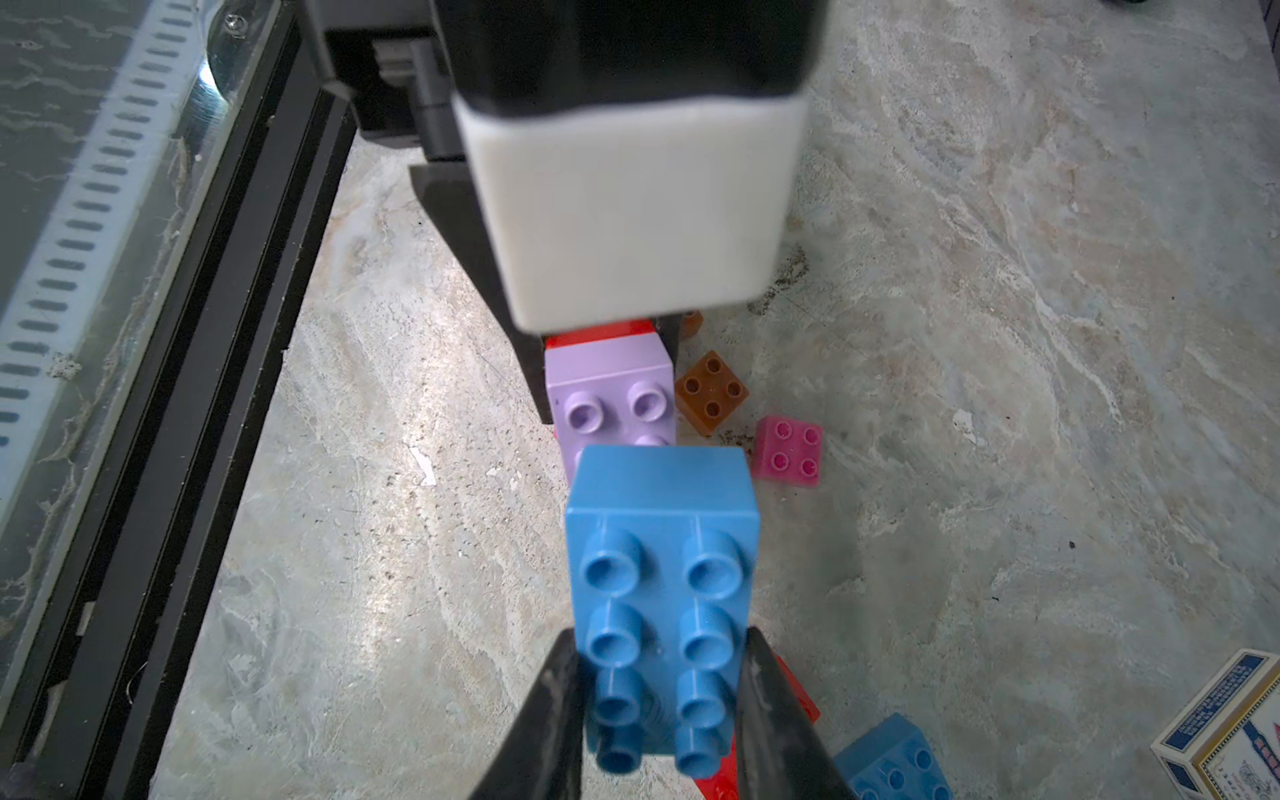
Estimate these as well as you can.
(1) If the arm drove the camera straight at either of the oblong blue studded plastic brick at pixel (611, 554) or the small pink brick at pixel (789, 440) at the same speed, which would leave less time to stop before impact?
Solution: the oblong blue studded plastic brick
(2) Should the robot plan a wider path for the orange brick at pixel (713, 393) than for the oblong blue studded plastic brick at pixel (611, 554)?
Solution: yes
(3) Suppose the right arm holds the oblong blue studded plastic brick at pixel (611, 554) and the left arm holds the small pink brick at pixel (789, 440), each across its width. Which arm has its fingers farther apart, right arm or left arm?
Solution: left arm
